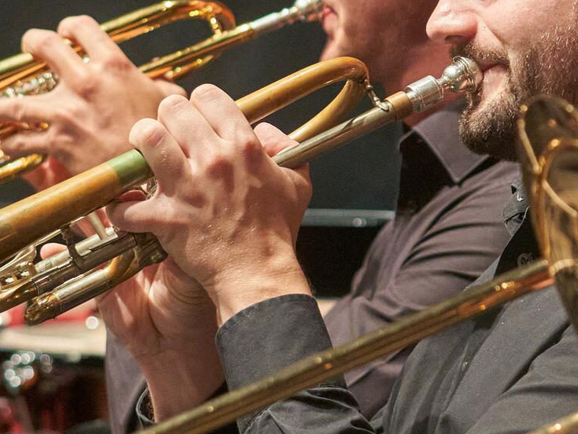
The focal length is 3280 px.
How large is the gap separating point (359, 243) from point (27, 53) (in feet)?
3.98

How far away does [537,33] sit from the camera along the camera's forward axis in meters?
3.43

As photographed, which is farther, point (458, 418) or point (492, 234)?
point (492, 234)

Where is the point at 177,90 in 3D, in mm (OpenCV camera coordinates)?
(-130, -148, 3861)

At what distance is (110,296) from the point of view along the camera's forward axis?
3.70m

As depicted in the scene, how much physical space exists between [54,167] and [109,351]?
0.91ft

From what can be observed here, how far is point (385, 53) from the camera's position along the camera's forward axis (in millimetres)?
4494

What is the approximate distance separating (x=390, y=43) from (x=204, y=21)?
0.97 m

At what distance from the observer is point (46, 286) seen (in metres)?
3.55

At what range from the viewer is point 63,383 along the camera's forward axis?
6.23 metres

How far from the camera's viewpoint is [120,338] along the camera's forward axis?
3703 millimetres

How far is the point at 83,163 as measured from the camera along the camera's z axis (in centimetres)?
404

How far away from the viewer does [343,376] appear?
3.71 meters

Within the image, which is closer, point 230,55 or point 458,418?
point 458,418

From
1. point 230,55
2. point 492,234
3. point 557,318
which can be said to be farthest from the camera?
point 230,55

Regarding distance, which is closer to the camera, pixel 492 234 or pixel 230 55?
pixel 492 234

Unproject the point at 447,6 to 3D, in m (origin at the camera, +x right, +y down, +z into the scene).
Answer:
(0.17, -0.23, 3.52)

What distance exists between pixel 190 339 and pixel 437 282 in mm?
326

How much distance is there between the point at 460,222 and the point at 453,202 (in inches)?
5.3

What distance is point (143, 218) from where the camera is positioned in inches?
126

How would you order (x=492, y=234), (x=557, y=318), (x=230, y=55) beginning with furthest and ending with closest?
1. (x=230, y=55)
2. (x=492, y=234)
3. (x=557, y=318)

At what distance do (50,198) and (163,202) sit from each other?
146mm

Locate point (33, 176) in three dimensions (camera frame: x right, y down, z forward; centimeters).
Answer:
(-36, -6, 468)
